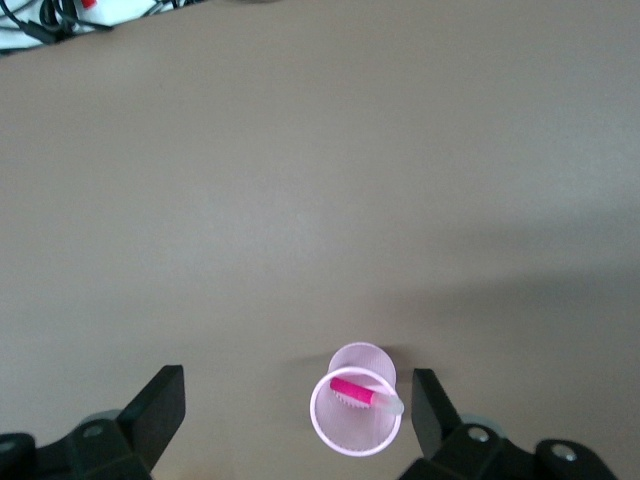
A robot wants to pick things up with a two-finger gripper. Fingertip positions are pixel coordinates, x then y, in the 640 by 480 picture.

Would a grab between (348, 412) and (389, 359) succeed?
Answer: Yes

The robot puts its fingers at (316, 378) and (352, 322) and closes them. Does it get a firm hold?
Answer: No

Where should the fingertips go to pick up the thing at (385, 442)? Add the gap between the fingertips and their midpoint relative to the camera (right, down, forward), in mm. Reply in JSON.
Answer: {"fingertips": [[328, 357], [406, 401]], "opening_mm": 90, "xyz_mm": [45, 139, 398]}

